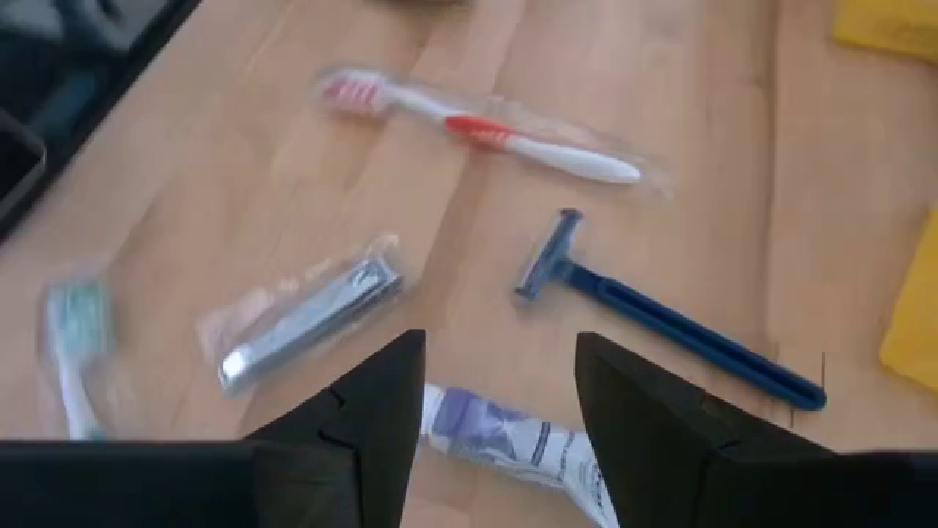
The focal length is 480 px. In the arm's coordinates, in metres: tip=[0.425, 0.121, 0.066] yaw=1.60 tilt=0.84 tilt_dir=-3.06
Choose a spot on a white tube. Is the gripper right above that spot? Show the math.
White tube: pixel (504, 439)
Where the gripper would land: (505, 400)
Offset right in the picture: about 0.000 m
Offset up in the picture: about -0.012 m
Picture right, in the arm's axes = (cos(yaw), sin(yaw)) = (cos(1.60), sin(1.60)) = (-0.029, 1.000)
Picture up, in the arm's axes = (-sin(yaw), cos(yaw)) = (-1.000, -0.029)
Move = offset right * picture right + offset up * picture up = 0.000 * (-0.029, 1.000) + (-0.012) * (-1.000, -0.029) = (0.012, 0.000) m
New position = tip + move = (0.425, 0.121) + (0.012, 0.000) = (0.437, 0.121) m
Distance to move = sqrt(0.012^2 + 0.000^2) = 0.012 m
Lined up (within 0.02 m)? 0.012 < 0.02, so yes
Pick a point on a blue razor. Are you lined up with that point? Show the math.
Blue razor: pixel (661, 317)
Where the gripper would land: (505, 400)
Offset right in the picture: about 0.062 m
Offset up in the picture: about 0.034 m
Picture right, in the arm's axes = (cos(yaw), sin(yaw)) = (cos(1.60), sin(1.60)) = (-0.029, 1.000)
Picture up, in the arm's axes = (-sin(yaw), cos(yaw)) = (-1.000, -0.029)
Move = offset right * picture right + offset up * picture up = 0.062 * (-0.029, 1.000) + 0.034 * (-1.000, -0.029) = (-0.036, 0.061) m
New position = tip + move = (0.425, 0.121) + (-0.036, 0.061) = (0.389, 0.182) m
Distance to move = sqrt((-0.036)^2 + 0.061^2) = 0.071 m
Lined up (within 0.02 m)? 0.071 >= 0.02, so no
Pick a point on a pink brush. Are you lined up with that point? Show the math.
Pink brush: pixel (477, 131)
Where the gripper would land: (505, 400)
Offset right in the picture: about -0.008 m
Offset up in the picture: about 0.129 m
Picture right, in the arm's axes = (cos(yaw), sin(yaw)) = (cos(1.60), sin(1.60)) = (-0.029, 1.000)
Picture up, in the arm's axes = (-sin(yaw), cos(yaw)) = (-1.000, -0.029)
Move = offset right * picture right + offset up * picture up = -0.008 * (-0.029, 1.000) + 0.129 * (-1.000, -0.029) = (-0.129, -0.012) m
New position = tip + move = (0.425, 0.121) + (-0.129, -0.012) = (0.296, 0.109) m
Distance to move = sqrt((-0.129)^2 + (-0.012)^2) = 0.130 m
Lined up (within 0.02 m)? 0.130 >= 0.02, so no
